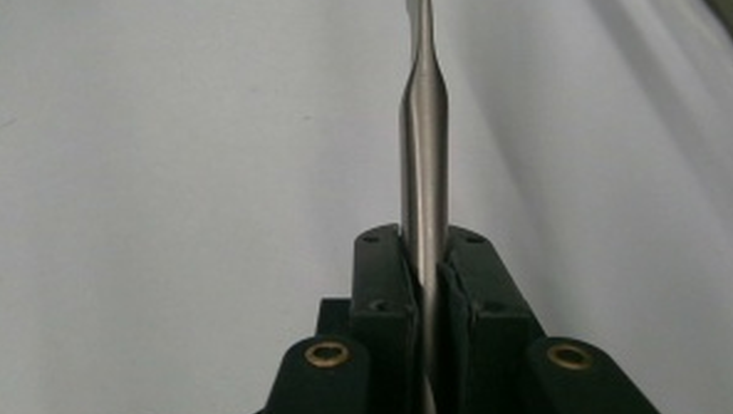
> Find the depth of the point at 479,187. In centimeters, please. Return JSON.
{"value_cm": 16}
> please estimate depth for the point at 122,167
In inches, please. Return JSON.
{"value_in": 7}
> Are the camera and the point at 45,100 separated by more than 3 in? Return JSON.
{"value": true}
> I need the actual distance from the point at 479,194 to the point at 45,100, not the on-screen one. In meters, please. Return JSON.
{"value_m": 0.15}
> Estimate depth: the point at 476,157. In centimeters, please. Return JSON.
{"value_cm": 16}
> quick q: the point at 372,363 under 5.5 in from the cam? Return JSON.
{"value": true}
